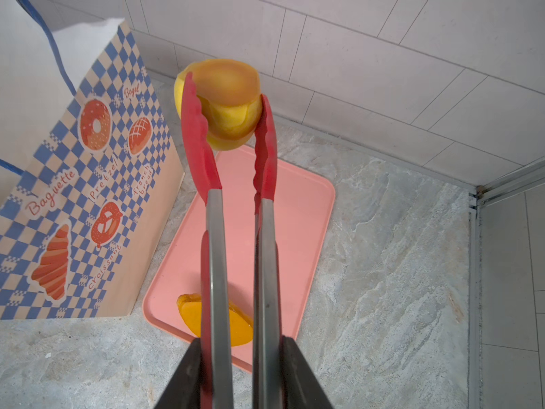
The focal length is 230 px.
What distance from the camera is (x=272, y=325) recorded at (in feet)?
0.252

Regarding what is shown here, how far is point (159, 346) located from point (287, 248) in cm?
27.7

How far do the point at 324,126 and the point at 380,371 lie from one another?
1.612 ft

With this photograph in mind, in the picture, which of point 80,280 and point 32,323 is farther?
point 32,323

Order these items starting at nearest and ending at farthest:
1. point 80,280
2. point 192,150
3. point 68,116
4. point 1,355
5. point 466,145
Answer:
point 192,150 < point 68,116 < point 80,280 < point 1,355 < point 466,145

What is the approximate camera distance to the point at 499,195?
0.592 m

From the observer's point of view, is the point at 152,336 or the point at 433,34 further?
the point at 433,34

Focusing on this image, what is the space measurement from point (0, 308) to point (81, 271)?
79 mm

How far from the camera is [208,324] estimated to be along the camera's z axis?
0.238 ft

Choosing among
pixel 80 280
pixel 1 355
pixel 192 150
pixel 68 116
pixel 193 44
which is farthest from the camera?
pixel 193 44

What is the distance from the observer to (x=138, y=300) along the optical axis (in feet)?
1.214

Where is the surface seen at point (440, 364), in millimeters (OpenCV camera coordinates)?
(295, 267, 433)

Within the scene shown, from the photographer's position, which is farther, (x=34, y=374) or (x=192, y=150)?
(x=34, y=374)

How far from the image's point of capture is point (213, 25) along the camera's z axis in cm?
46.9

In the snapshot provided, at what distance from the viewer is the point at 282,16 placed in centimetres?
43.1

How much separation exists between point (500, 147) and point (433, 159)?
102mm

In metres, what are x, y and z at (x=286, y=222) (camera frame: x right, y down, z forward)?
(0.024, 0.037, 0.474)

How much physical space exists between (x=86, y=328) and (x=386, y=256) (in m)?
0.570

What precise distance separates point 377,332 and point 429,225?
0.248 m

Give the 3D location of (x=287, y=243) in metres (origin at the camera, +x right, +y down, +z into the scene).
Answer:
(0.026, 0.076, 0.457)

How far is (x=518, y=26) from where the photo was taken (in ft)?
1.250

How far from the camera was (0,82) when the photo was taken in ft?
0.737

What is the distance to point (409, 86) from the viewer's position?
478 millimetres
